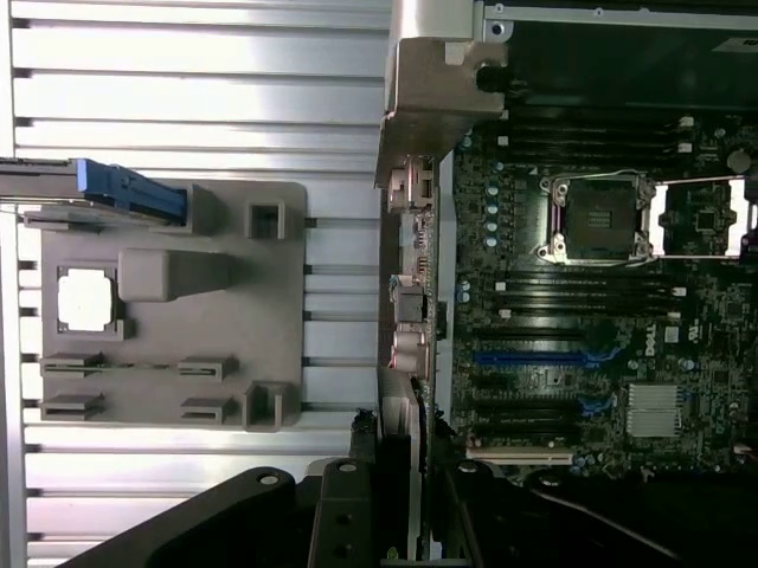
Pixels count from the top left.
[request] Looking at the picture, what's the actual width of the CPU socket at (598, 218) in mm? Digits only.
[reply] 83
